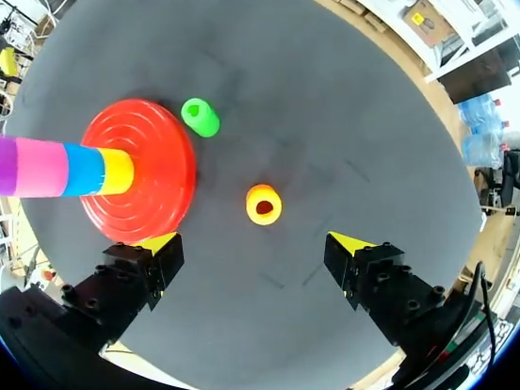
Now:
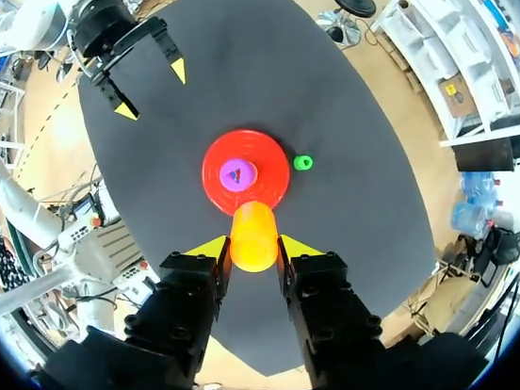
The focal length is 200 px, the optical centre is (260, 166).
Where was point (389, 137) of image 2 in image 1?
[356, 41]
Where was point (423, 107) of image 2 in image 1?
[395, 47]
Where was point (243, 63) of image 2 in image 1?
[116, 31]
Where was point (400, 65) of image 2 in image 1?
[355, 10]
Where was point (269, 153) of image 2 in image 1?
[140, 121]
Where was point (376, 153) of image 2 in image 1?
[343, 67]
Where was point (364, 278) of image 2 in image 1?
hidden
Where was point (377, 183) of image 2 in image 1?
[365, 117]
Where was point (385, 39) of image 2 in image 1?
out of view
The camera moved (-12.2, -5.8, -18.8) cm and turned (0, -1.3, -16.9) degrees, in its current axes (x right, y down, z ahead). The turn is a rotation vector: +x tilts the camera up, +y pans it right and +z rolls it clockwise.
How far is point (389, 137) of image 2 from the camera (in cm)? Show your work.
In image 1: (356, 41)
Lens distortion: too large to triangulate
Depth ≈ 39.8 cm
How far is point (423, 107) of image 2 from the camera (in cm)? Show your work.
In image 1: (395, 47)
Lens distortion: too large to triangulate
Depth ≈ 113.7 cm
